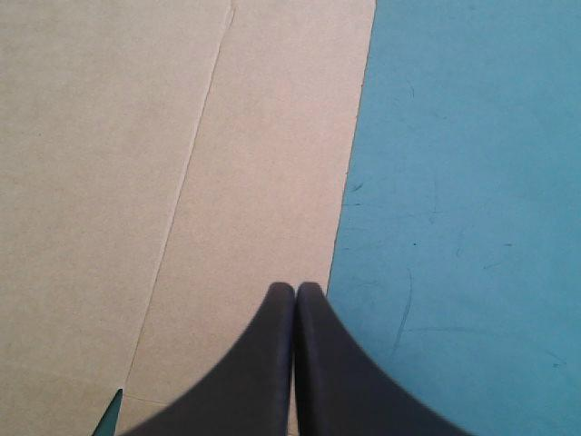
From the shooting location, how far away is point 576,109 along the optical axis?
0.273m

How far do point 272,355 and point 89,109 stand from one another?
268mm

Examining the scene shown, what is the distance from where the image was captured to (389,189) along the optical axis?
10.58 inches

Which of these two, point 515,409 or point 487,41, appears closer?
point 515,409

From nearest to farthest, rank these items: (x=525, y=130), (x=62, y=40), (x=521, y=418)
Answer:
(x=521, y=418) → (x=525, y=130) → (x=62, y=40)

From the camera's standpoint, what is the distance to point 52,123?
29.9 cm

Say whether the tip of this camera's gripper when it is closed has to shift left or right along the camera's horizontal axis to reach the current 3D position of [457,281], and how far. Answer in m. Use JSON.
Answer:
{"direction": "right", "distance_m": 0.092}

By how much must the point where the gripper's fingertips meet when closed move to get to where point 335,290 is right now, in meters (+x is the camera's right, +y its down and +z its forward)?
(0.025, 0.021, 0.132)

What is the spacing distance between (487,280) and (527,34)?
16.1 cm

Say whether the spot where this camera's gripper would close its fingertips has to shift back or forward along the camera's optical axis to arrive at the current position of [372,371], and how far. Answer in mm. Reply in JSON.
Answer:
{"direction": "back", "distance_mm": 44}

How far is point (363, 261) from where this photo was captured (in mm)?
258

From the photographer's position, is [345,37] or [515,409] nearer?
[515,409]

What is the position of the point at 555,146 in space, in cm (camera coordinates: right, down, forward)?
(15.7, -3.0, 26.8)

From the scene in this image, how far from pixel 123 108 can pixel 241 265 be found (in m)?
0.134

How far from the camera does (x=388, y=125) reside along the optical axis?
0.280 m

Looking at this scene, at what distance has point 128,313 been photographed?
10.22 inches

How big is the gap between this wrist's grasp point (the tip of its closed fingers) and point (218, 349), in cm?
14.4

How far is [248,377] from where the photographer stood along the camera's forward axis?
0.246 ft

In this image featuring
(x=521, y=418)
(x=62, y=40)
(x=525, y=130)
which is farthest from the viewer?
(x=62, y=40)

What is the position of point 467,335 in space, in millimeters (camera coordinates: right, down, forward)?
(96, 74, 243)

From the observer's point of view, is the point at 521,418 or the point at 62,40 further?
the point at 62,40

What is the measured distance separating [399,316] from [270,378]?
18.8cm

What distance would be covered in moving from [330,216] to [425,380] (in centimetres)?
10.1

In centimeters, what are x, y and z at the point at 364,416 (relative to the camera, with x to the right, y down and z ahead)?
(1.1, 3.1, 6.4)

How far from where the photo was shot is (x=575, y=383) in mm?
232

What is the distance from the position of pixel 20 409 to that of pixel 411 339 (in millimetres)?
218

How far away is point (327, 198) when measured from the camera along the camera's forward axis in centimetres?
27.0
